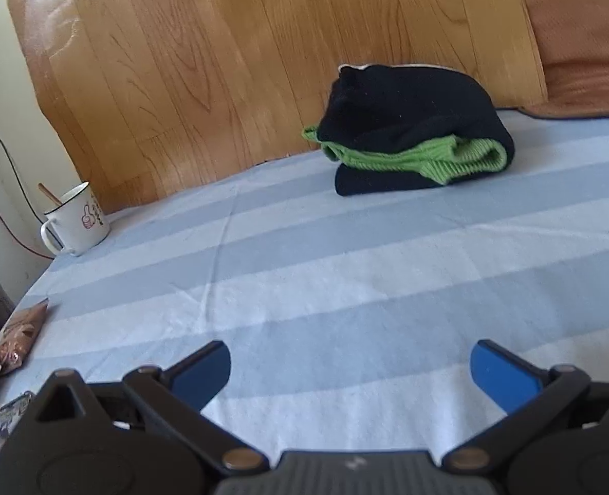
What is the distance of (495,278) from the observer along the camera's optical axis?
23.1 centimetres

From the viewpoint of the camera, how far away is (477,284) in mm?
233

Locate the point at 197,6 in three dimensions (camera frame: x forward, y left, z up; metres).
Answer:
(0.461, 0.167, 0.346)

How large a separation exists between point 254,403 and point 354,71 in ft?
1.29

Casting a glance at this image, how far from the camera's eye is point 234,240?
395 mm

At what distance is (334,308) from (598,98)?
19.81 inches

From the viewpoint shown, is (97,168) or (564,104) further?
(97,168)

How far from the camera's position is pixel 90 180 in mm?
624

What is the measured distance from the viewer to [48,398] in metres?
0.07

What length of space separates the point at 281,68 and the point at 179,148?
0.21 metres

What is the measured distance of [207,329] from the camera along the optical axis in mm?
291

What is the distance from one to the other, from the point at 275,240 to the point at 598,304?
0.28m

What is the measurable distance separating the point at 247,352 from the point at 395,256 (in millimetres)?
130

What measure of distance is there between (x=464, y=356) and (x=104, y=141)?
2.088 ft

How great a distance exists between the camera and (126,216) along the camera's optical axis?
60.6cm

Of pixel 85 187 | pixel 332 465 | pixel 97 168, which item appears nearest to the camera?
pixel 332 465

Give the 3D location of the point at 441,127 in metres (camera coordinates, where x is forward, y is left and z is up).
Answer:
(0.322, -0.123, 0.111)

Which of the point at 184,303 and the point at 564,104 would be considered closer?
the point at 184,303

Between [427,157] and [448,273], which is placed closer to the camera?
[448,273]

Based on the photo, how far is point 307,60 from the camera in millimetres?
510

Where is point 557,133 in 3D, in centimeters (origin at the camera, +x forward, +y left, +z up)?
(36.5, -29.4, 13.8)

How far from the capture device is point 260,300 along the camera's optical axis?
0.30 meters

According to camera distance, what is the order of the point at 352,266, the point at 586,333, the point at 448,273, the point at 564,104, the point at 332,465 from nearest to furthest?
the point at 332,465 → the point at 586,333 → the point at 448,273 → the point at 352,266 → the point at 564,104
